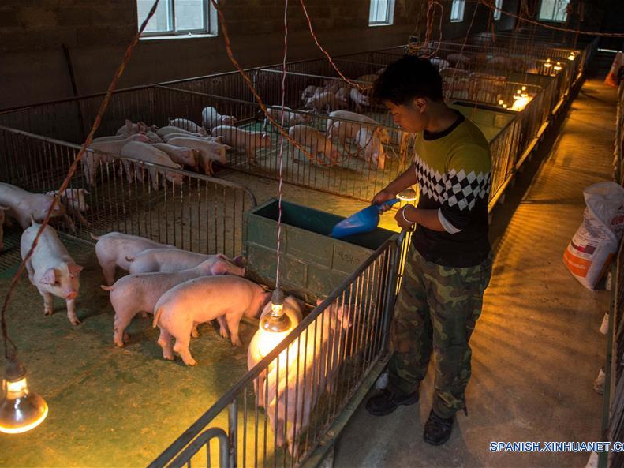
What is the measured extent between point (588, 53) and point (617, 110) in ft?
22.3

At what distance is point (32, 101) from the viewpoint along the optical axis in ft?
24.7

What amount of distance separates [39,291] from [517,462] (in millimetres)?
3841

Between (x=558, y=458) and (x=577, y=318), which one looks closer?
(x=558, y=458)

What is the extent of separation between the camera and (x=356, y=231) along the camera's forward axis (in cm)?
380

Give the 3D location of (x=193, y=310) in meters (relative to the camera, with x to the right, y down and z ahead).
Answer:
(-0.80, 0.51, 3.67)

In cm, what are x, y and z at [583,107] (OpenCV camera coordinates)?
(747, -348, 1537)

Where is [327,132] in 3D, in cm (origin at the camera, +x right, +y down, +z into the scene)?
(24, -159, 860)

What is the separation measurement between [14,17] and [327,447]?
6850mm

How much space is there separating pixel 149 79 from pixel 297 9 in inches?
198

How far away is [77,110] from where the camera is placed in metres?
7.97

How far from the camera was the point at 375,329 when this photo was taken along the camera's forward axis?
3746 millimetres

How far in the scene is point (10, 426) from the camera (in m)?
2.11

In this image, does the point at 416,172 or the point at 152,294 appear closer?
the point at 416,172

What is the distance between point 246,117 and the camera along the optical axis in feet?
35.1

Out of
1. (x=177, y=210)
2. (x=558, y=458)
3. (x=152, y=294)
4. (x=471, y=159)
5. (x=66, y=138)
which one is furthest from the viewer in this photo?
(x=66, y=138)

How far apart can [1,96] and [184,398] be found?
18.3 feet

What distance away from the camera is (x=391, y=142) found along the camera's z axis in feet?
31.8

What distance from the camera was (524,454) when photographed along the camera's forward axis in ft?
11.1

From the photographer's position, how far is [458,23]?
24505mm

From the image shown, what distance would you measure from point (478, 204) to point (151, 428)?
2.29 m

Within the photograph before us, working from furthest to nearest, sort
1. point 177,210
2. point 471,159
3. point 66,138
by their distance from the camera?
1. point 66,138
2. point 177,210
3. point 471,159

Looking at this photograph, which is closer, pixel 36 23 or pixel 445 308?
pixel 445 308
